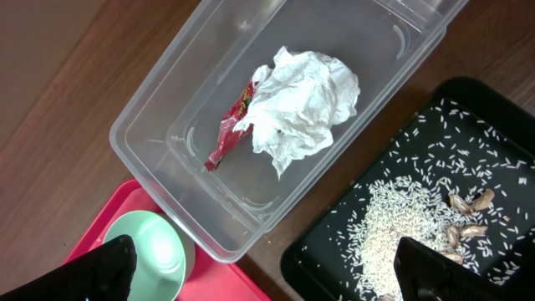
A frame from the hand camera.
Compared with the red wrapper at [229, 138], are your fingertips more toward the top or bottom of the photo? The fingertips are nearer the bottom of the photo than the red wrapper at [229, 138].
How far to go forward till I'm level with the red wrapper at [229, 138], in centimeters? It's 23.3 cm.
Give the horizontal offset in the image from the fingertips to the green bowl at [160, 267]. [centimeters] Close to 13.5 cm left.
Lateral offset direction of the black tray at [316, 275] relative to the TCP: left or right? Right, I think.
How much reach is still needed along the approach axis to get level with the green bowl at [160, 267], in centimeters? Approximately 18.0 cm.
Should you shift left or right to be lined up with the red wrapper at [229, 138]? For the red wrapper at [229, 138], it's left.
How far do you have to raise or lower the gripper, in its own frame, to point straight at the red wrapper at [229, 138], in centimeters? The gripper should go 5.3 cm down.
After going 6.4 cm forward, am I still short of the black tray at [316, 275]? yes
